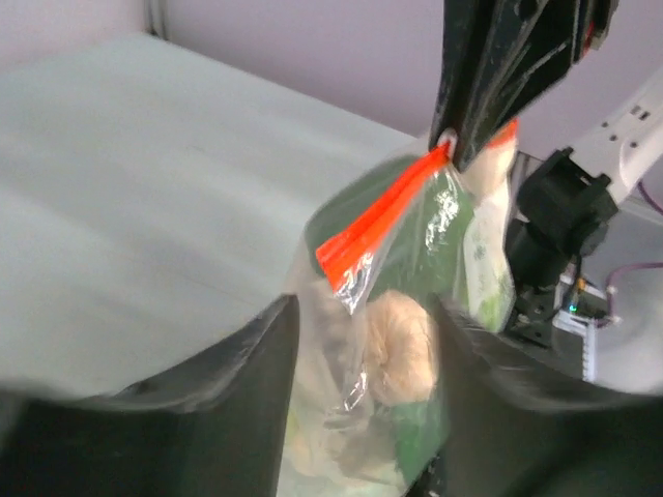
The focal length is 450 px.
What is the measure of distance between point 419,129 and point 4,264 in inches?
24.56

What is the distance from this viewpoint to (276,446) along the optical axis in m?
0.110

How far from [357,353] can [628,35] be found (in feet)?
2.102

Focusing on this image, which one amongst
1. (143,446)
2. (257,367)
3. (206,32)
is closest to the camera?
(143,446)

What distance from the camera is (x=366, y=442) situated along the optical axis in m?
0.203

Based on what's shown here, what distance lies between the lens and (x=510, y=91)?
212 mm

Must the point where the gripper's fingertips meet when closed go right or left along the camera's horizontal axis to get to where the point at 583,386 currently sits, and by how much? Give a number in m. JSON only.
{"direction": "right", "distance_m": 0.030}

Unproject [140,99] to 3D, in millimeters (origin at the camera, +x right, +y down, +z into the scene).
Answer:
(-274, -215, 665)

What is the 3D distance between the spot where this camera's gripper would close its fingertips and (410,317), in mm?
49

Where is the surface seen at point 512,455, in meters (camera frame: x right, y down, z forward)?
(0.026, 0.030, 0.062)

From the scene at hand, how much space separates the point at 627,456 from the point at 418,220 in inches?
7.03

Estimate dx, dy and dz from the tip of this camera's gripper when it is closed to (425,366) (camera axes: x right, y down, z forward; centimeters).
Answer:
(2.9, 3.1, 3.9)

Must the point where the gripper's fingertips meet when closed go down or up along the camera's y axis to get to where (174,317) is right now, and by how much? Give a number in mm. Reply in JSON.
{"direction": "down", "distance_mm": 41}

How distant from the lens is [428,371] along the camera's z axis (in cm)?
18.9

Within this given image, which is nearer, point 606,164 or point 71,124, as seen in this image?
point 606,164

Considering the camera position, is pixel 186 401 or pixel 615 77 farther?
pixel 615 77

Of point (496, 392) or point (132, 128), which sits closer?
point (496, 392)

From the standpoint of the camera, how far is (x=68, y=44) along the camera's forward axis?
2.451 feet

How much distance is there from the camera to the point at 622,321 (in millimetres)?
477

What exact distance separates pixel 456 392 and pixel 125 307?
367mm

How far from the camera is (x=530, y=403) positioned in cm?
5.7

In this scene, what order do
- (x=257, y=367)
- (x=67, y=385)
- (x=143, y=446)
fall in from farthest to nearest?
1. (x=67, y=385)
2. (x=257, y=367)
3. (x=143, y=446)

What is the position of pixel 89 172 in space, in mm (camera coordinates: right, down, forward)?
(-274, -87, 529)

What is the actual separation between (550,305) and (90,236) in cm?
48.3

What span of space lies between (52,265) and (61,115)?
0.275 meters

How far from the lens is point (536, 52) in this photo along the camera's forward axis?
0.203m

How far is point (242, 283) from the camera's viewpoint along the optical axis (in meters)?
0.443
